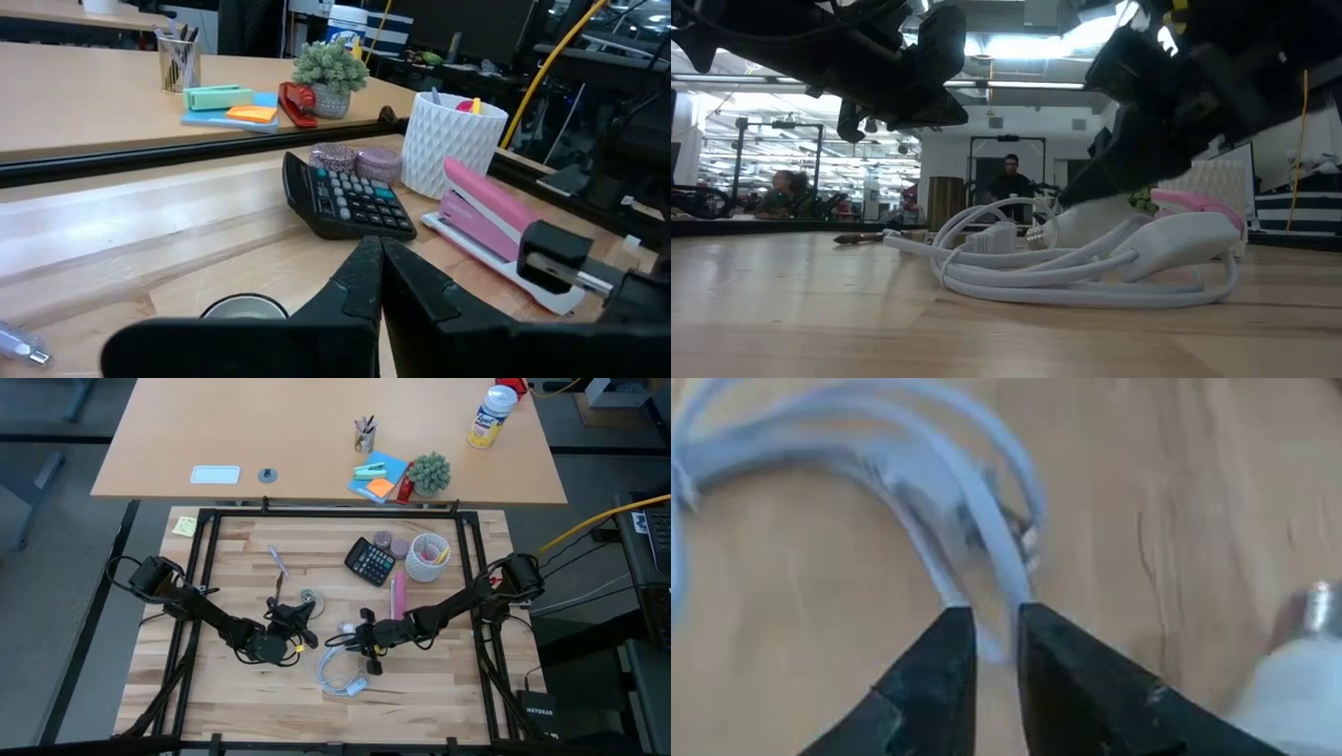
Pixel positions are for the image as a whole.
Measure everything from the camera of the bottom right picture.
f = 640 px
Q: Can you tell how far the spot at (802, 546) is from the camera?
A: 19.0 cm.
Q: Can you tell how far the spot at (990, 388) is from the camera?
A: 21.9 cm.
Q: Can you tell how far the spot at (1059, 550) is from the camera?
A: 18.0 cm.
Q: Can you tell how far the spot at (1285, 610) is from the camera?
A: 16.4 cm.
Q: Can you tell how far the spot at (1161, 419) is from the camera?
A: 20.5 cm.
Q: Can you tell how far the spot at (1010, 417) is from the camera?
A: 21.2 cm.
